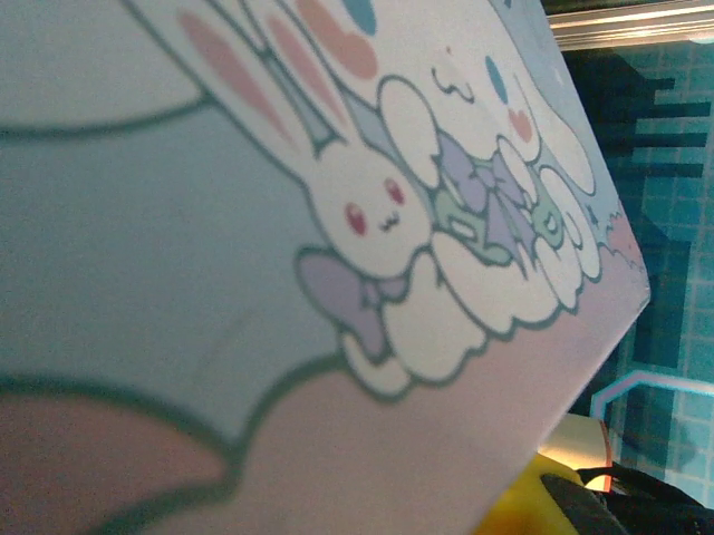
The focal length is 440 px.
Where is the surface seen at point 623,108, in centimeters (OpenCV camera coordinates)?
(39.4, -23.4, 63.6)

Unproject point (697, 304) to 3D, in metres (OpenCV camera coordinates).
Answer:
(0.458, 0.051, 0.577)

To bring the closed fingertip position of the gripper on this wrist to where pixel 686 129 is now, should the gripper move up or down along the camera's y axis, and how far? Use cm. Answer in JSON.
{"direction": "up", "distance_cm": 22.6}

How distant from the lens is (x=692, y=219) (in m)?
0.589

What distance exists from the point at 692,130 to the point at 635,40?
155 millimetres

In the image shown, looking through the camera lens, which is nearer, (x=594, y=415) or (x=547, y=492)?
(x=547, y=492)

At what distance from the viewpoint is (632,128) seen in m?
0.629

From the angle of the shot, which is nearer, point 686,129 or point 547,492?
point 547,492

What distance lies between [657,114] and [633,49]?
0.107 metres

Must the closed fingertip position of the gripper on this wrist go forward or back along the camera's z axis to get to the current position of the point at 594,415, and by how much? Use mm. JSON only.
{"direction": "forward", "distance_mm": 522}

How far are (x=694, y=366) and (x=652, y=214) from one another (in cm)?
21.2

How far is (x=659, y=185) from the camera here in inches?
23.94

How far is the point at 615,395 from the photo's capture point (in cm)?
60.6

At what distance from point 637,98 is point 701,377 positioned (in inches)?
15.73

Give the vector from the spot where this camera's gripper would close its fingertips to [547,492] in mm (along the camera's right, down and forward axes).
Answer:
(25, -4, -35)

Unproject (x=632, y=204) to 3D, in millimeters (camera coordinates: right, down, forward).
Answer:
(396, -90, 620)

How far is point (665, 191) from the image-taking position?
60.5 cm

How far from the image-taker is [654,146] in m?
0.615

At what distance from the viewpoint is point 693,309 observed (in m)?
0.578

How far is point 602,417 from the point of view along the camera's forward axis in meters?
0.610

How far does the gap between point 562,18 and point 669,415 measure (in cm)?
58.6

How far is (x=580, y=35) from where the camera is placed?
646mm

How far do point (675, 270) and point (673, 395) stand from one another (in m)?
0.169
